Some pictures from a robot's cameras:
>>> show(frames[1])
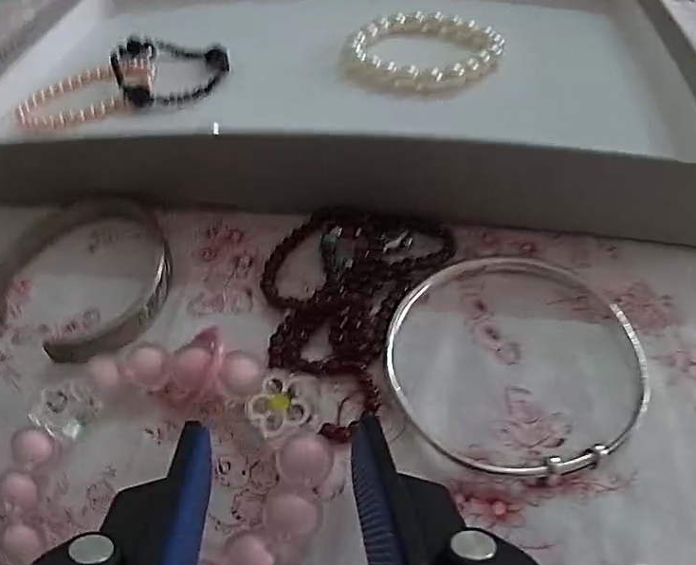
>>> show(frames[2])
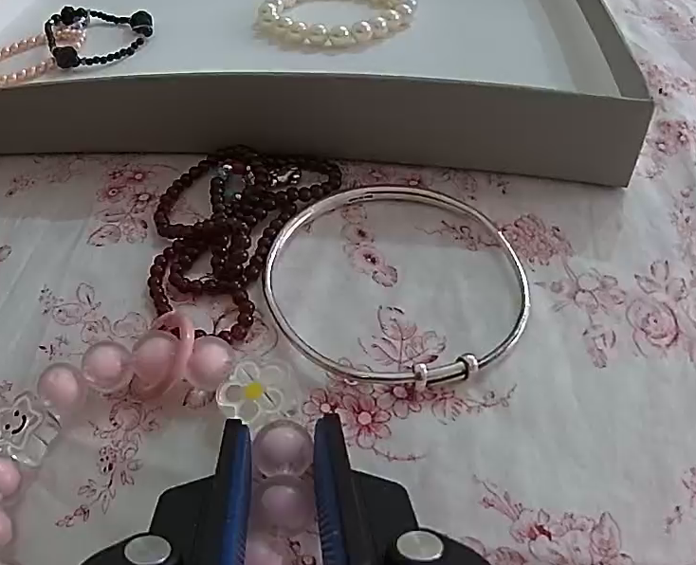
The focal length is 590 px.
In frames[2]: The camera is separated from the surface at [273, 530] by 11.5 cm.
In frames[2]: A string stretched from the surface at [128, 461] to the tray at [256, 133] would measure 10.8 cm.
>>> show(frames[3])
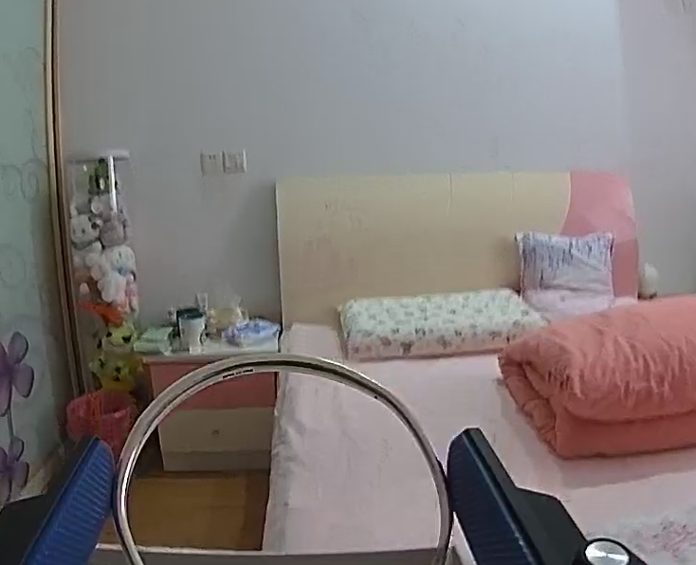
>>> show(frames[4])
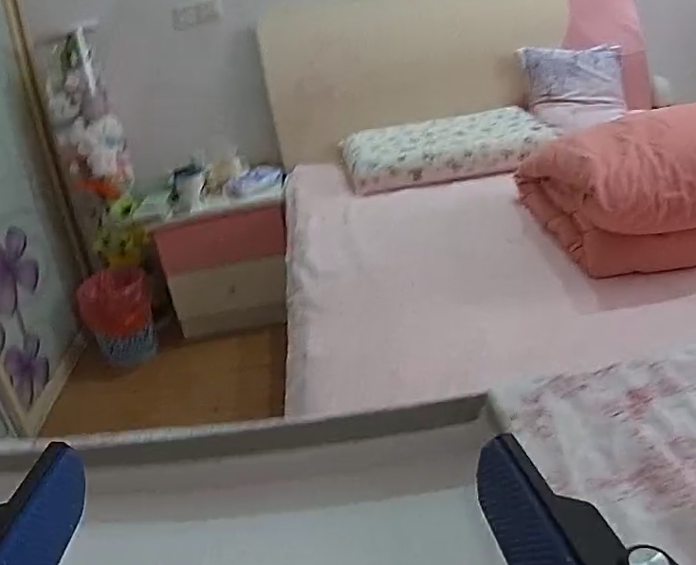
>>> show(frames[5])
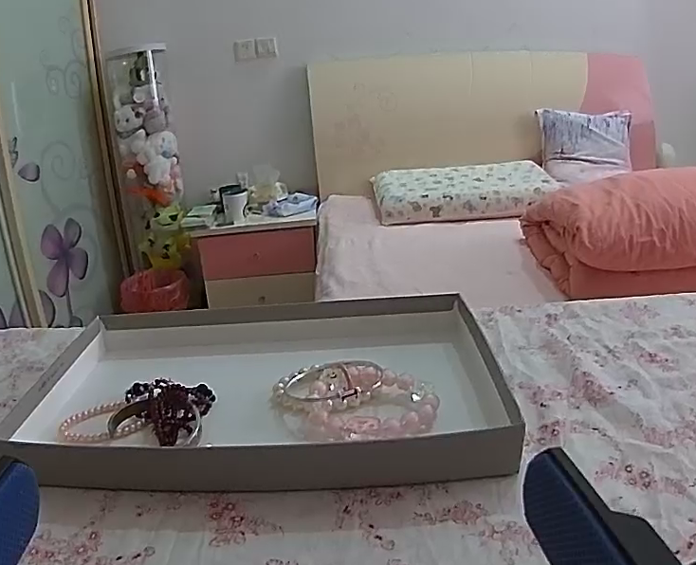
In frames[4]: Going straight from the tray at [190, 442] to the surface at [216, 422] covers 133.0 cm.
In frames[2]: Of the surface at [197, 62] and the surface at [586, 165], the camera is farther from the surface at [197, 62].
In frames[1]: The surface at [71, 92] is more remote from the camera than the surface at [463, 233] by 8.3 cm.
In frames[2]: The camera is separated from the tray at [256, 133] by 18.1 cm.
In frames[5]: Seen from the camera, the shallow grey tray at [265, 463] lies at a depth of 30.5 cm.
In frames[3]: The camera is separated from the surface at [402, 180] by 217.5 cm.
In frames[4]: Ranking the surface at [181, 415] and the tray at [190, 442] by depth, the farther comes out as the surface at [181, 415].
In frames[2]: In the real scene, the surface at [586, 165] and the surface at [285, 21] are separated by 14.3 cm, point to point.
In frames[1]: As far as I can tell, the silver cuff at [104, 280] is 17.8 cm from the camera.
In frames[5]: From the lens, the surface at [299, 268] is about 212.7 cm away.
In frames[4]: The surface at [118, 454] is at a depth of 27.0 cm.
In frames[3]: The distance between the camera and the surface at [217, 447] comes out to 194.9 cm.
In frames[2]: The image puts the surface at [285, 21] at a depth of 23.7 cm.
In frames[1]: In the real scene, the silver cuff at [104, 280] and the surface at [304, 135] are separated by 8.0 cm, point to point.
